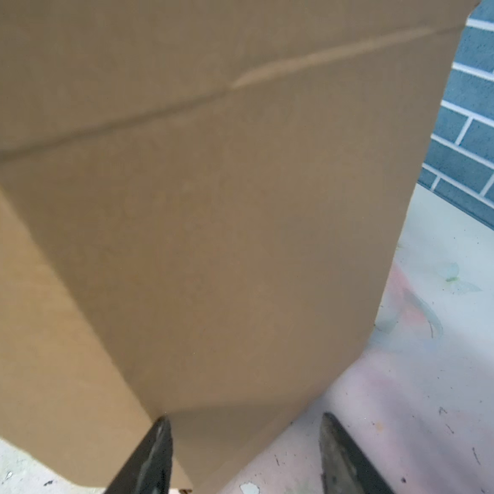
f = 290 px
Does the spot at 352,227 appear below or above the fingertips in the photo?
above
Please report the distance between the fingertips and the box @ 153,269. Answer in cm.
6 cm
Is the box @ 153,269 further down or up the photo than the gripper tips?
up
